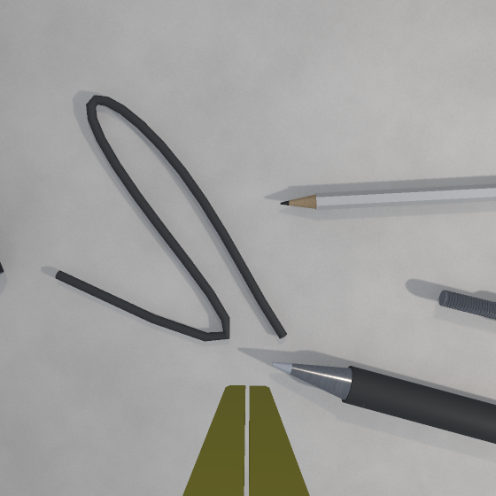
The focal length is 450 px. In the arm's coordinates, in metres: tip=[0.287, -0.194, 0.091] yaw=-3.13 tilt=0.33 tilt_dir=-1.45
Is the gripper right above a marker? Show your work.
Marker: pixel (401, 399)
Where the gripper would land: (256, 308)
Error right in the image ≈ 0.067 m
Error up in the image ≈ -0.037 m
Image right, in the arm's axes = (cos(yaw), sin(yaw)) = (cos(-3.13), sin(-3.13)) = (-1.000, -0.012)
Image up, in the arm's axes = (-sin(yaw), cos(yaw)) = (0.012, -1.000)
Move = error right · image right + error up · image up = 0.067 · (-1.000, -0.012) + (-0.037) · (0.012, -1.000) = (-0.067, 0.036) m
Target = tip + move = (0.287, -0.194) + (-0.067, 0.036) = (0.220, -0.158) m
Distance to move = √((-0.067)² + 0.036²) = 0.076 m
Lined up (within 0.02 m)? 0.076 ≥ 0.02, so no
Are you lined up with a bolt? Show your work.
Bolt: pixel (468, 304)
Where the gripper would land: (256, 308)
Error right in the image ≈ 0.097 m
Error up in the image ≈ 0.006 m
Image right, in the arm's axes = (cos(yaw), sin(yaw)) = (cos(-3.13), sin(-3.13)) = (-1.000, -0.012)
Image up, in the arm's axes = (-sin(yaw), cos(yaw)) = (0.012, -1.000)
Move = error right · image right + error up · image up = 0.097 · (-1.000, -0.012) + 0.006 · (0.012, -1.000) = (-0.097, -0.007) m
Target = tip + move = (0.287, -0.194) + (-0.097, -0.007) = (0.190, -0.201) m
Distance to move = √((-0.097)² + (-0.007)²) = 0.097 m
Lined up (within 0.02 m)? 0.097 ≥ 0.02, so no
